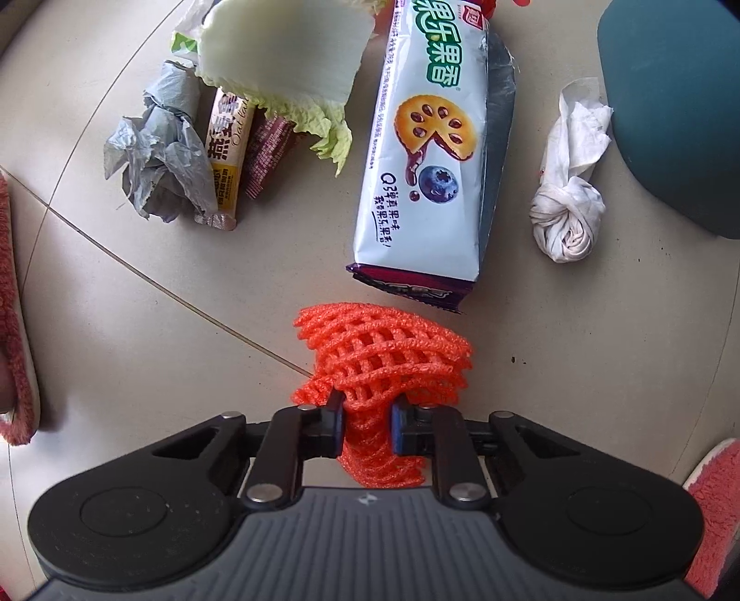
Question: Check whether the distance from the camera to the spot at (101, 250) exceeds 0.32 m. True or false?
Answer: False.

